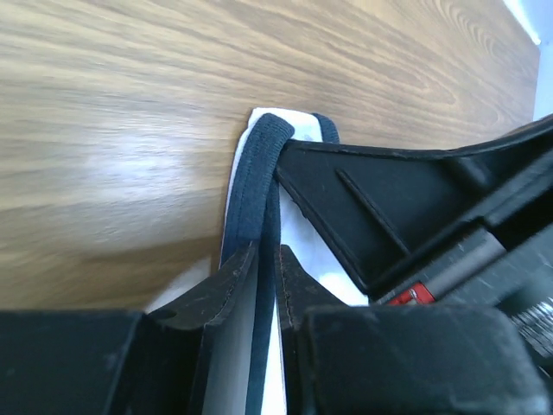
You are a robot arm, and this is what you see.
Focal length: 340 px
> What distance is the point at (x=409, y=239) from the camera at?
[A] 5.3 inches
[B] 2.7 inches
[A] 5.3 inches
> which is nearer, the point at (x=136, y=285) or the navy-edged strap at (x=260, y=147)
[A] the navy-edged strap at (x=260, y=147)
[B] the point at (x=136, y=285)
[B] the point at (x=136, y=285)
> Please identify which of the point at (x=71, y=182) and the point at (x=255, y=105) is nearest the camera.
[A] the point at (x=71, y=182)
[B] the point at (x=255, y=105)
[A] the point at (x=71, y=182)
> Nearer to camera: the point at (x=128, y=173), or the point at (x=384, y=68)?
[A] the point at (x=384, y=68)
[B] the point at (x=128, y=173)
[B] the point at (x=128, y=173)
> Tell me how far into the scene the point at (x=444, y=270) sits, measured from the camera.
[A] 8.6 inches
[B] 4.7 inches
[B] 4.7 inches
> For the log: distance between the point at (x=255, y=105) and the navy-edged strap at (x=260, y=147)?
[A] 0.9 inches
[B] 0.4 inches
[A] 0.9 inches
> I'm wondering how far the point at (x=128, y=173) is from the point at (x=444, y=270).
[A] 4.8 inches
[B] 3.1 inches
[A] 4.8 inches
